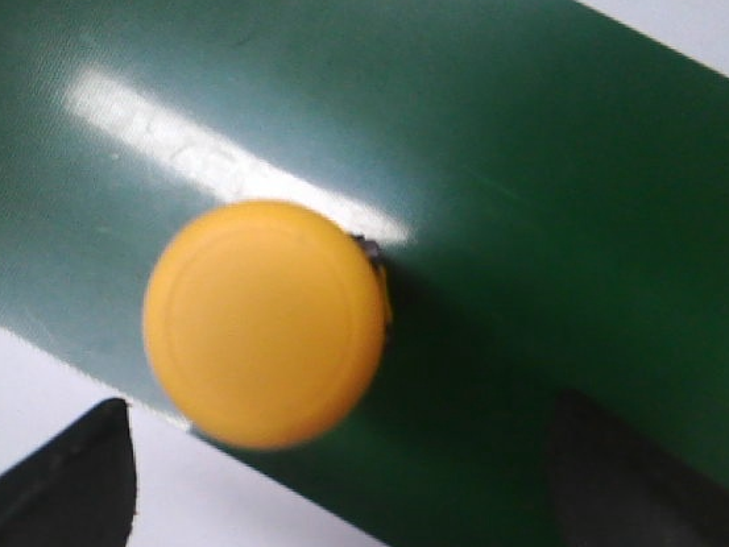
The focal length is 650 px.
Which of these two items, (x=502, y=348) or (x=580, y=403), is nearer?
(x=580, y=403)

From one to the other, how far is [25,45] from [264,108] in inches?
2.71

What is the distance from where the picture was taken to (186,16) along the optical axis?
17.4 centimetres

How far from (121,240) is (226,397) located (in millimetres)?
95

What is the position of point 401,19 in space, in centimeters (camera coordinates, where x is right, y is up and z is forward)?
(1.0, 6.7, 17.3)

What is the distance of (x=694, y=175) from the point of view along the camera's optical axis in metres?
0.173

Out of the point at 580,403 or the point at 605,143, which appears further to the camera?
the point at 605,143

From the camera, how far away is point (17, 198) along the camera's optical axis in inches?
6.91

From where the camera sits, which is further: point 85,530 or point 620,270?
point 620,270

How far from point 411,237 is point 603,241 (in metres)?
0.050

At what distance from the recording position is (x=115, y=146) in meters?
0.174

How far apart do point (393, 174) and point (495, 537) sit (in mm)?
99

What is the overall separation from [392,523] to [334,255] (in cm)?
10.5

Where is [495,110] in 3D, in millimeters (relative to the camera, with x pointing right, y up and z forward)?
(34, 43, 173)

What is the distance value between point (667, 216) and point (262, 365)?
125 mm

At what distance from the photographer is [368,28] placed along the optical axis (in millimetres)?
173

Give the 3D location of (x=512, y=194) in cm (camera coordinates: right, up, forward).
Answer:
(3.9, 2.1, 17.3)

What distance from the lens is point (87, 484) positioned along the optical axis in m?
0.094

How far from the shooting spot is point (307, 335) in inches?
3.72

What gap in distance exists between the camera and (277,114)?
173mm

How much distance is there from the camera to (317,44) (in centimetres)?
17.3
